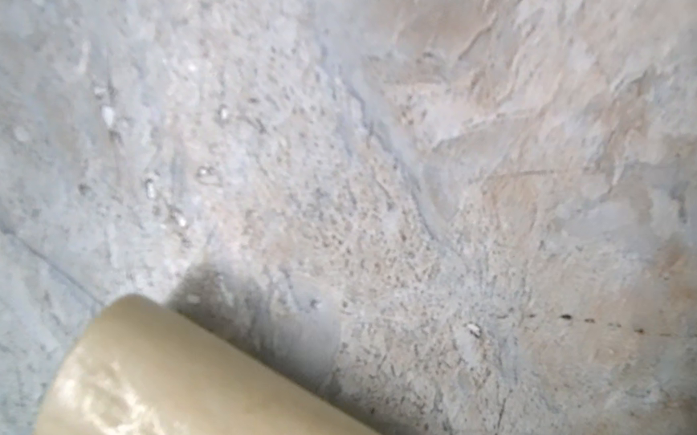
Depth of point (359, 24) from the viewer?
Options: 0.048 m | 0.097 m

0.097 m

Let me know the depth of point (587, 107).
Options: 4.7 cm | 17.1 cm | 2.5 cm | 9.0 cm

9.0 cm

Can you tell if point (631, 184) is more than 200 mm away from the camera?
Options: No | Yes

No

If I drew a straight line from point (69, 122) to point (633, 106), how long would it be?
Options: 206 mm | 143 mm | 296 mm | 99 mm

99 mm

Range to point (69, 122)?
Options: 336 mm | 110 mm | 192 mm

110 mm

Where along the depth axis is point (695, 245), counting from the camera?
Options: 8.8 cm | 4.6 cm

8.8 cm

